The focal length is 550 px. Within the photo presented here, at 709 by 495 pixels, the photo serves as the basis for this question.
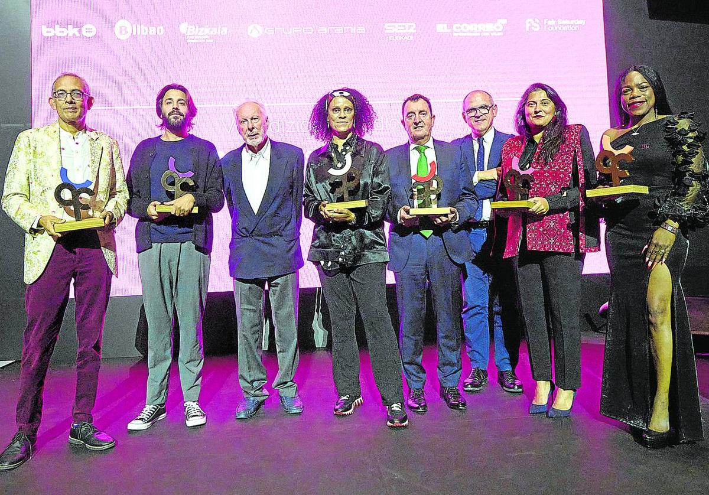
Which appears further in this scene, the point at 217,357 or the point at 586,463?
the point at 217,357

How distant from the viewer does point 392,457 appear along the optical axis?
246cm

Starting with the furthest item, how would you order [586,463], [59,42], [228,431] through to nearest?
[59,42]
[228,431]
[586,463]

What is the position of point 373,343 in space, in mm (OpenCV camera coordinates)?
(100, 517, 2982)

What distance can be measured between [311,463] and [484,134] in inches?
96.1

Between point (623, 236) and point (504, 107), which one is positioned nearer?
point (623, 236)

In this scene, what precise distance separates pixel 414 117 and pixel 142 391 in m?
2.59

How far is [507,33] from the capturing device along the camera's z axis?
196 inches

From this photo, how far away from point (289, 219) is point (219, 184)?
45cm

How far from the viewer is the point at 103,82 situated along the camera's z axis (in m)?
4.75

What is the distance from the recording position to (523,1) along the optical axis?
4988 millimetres

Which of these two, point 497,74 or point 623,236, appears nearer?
point 623,236

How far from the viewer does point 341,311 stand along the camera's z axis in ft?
10.0

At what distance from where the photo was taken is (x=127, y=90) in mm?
4758

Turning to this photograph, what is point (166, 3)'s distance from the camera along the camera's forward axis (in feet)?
15.7

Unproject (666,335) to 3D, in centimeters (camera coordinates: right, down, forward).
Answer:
(142, 40, 251)

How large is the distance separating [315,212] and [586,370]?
2.35 metres

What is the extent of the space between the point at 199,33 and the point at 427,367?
3.40 meters

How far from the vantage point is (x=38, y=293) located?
8.57 ft

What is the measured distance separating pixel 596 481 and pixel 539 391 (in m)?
0.89

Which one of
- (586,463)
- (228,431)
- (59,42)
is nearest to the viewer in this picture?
(586,463)

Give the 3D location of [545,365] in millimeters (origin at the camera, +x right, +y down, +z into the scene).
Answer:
(1031, 638, 2998)

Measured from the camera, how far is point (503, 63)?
497 cm
